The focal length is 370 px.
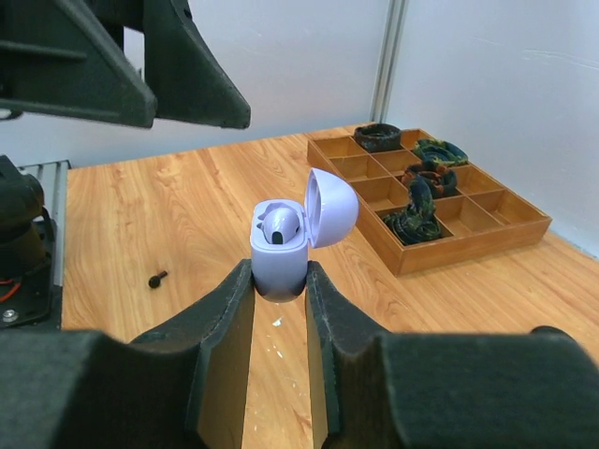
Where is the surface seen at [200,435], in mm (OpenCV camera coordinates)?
(-18, 40, 67)

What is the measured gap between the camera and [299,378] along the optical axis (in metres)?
0.37

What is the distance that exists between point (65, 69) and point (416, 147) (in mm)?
621

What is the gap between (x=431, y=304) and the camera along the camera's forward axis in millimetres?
458

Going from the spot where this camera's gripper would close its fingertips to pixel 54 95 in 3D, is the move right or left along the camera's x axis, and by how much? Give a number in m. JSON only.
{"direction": "left", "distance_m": 0.092}

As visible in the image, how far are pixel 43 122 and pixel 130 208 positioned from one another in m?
0.26

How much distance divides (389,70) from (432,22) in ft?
0.51

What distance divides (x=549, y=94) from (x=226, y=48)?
22.73 inches

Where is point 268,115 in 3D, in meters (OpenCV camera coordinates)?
(-0.066, -0.245, 0.836)

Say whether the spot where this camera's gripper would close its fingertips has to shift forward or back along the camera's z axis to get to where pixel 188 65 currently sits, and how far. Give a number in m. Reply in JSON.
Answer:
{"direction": "forward", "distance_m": 0.059}

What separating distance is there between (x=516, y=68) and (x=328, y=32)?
1.255 feet

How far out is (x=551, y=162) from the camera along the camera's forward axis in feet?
1.95

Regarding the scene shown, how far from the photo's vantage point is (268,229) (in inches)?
4.97

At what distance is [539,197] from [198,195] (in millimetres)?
591

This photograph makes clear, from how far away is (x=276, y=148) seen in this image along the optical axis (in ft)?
2.60

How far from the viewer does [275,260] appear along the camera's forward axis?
0.397ft

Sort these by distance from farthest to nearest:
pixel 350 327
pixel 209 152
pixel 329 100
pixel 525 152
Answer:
pixel 329 100
pixel 209 152
pixel 525 152
pixel 350 327

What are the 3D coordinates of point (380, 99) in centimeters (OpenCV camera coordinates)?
(21.4, -31.3, 92.7)

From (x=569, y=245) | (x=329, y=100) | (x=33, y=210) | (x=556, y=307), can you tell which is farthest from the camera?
(x=329, y=100)

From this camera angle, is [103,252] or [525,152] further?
[525,152]

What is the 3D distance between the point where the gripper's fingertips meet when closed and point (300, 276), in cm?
2.3

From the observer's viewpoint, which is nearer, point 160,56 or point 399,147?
point 160,56

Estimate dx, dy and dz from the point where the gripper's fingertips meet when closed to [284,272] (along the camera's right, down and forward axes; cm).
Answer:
(0.2, -0.2, -2.6)

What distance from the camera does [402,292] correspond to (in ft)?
1.55

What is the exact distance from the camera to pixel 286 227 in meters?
0.12

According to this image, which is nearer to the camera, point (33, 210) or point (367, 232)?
point (33, 210)

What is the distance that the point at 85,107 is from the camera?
0.14 meters
